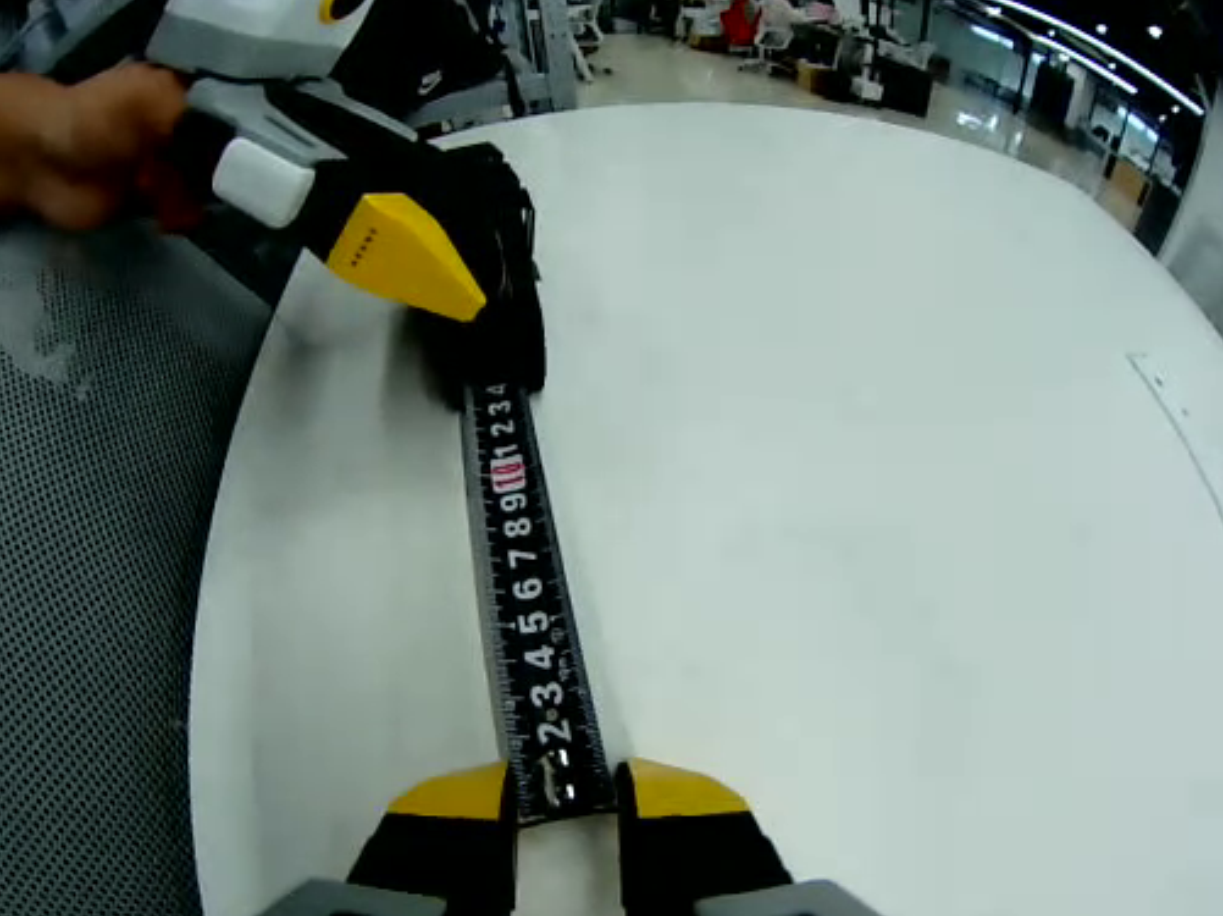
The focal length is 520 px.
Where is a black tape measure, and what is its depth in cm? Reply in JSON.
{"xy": [545, 709], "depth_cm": 12.0}
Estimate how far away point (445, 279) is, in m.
0.133
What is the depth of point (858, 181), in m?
0.295
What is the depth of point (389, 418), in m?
0.198
